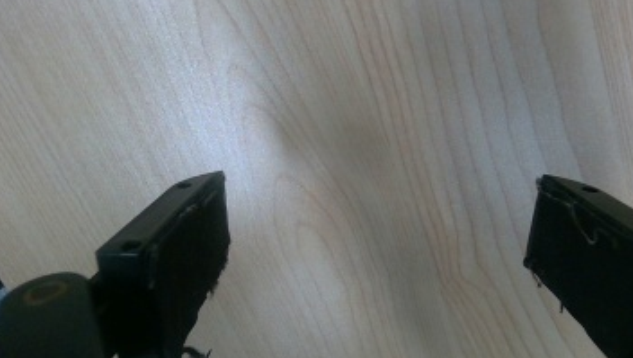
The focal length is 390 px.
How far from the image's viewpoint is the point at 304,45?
143 mm

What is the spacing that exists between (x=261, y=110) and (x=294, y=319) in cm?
9.0

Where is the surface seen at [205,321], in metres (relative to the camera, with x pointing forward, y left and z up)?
(0.172, 0.048, -0.061)

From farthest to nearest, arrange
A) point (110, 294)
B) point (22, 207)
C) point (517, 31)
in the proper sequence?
point (22, 207)
point (517, 31)
point (110, 294)

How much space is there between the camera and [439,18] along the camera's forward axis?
0.456ft

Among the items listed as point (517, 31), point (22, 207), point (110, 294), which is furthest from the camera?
point (22, 207)

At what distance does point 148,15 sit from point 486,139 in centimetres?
13.3

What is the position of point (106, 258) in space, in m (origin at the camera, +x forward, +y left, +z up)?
(0.066, 0.034, -0.013)

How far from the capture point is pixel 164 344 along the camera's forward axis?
71mm

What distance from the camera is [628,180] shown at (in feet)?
0.503

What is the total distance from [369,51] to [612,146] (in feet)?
0.346

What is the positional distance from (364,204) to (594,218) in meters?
0.091

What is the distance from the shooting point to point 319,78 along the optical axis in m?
0.145

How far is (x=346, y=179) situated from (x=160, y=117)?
2.91 inches

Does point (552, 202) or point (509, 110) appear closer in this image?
point (552, 202)

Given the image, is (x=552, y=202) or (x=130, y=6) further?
(x=130, y=6)

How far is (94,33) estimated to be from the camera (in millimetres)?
143

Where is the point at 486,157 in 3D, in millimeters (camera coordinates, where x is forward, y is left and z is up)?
(152, -68, 9)

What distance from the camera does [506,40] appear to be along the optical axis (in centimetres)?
14.0

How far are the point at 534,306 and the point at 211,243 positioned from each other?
0.494ft

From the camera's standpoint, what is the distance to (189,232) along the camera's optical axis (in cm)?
8.1

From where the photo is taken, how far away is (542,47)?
14.1cm
